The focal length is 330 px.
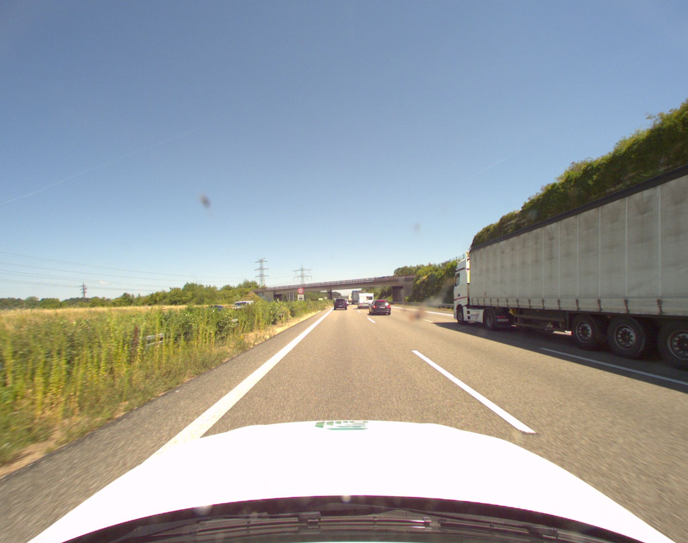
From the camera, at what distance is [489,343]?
10545 millimetres

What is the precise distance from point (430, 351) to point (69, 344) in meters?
8.10

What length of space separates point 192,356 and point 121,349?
232 centimetres

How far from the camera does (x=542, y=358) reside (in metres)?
7.95

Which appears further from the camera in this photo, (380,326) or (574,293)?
(380,326)

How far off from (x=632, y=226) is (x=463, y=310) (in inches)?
446

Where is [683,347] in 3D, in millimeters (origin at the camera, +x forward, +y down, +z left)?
(6566, 1501, -6751)

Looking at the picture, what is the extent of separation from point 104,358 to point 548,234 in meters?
12.3

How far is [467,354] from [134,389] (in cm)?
758

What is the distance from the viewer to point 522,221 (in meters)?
42.4

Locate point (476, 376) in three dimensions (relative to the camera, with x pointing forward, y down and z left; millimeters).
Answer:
(6219, 2005, -2540)

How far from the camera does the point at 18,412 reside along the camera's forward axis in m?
3.65

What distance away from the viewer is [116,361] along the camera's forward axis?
5582 mm

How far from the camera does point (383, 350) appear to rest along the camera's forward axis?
376 inches

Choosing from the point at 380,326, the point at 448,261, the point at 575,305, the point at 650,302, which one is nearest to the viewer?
the point at 650,302

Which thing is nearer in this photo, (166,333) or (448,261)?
(166,333)

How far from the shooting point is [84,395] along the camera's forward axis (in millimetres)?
4447

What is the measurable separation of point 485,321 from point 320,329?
805 centimetres

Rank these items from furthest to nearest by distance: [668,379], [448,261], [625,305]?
[448,261] → [625,305] → [668,379]

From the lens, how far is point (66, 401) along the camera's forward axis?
417 centimetres

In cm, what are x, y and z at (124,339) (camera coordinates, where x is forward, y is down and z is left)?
(589, 126, 407)

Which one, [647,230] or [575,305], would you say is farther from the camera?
[575,305]

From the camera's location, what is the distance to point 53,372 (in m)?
4.19
